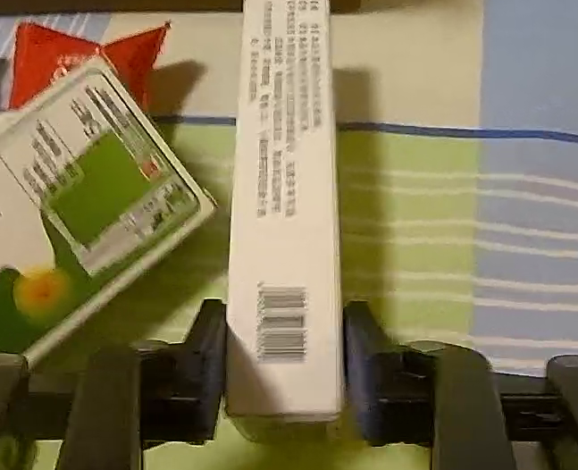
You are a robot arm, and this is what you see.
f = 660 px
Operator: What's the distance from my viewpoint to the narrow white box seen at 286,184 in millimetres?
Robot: Approximately 147 millimetres
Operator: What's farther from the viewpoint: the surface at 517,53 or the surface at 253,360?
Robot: The surface at 517,53
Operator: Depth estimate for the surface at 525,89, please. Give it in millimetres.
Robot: Approximately 217 millimetres
